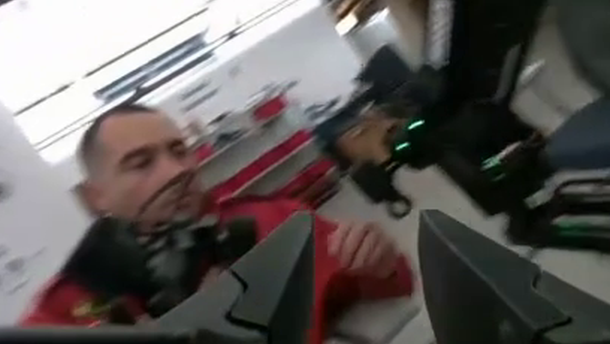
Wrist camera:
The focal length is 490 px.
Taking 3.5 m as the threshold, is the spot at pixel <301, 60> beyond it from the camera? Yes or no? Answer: yes
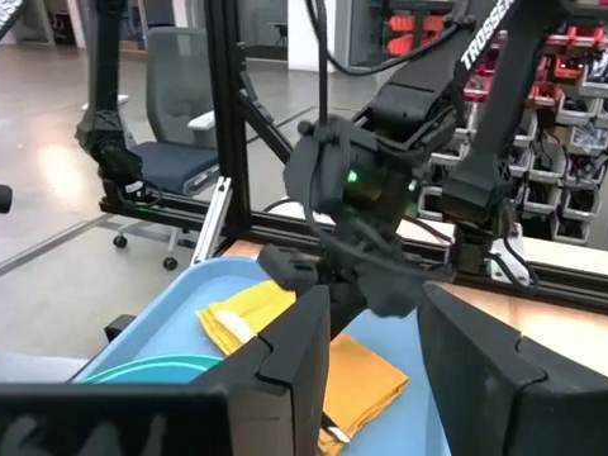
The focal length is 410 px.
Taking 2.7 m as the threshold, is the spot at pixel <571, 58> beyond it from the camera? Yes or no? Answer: no
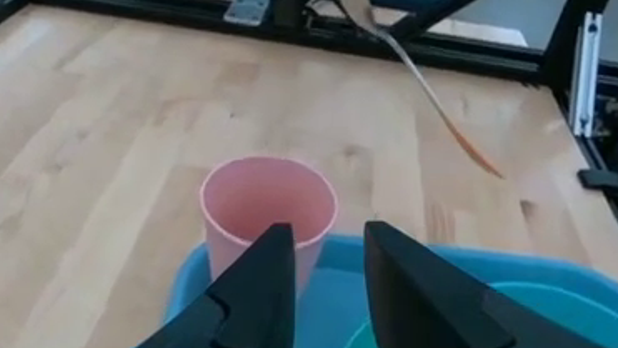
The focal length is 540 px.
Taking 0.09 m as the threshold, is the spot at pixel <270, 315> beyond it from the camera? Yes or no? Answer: no
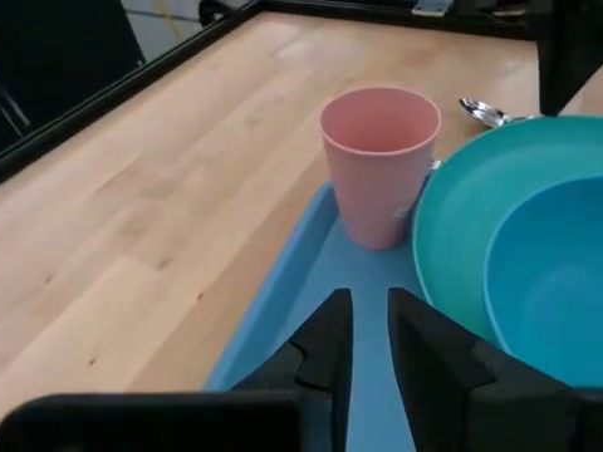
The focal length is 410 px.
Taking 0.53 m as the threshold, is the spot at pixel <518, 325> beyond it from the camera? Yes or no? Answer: no
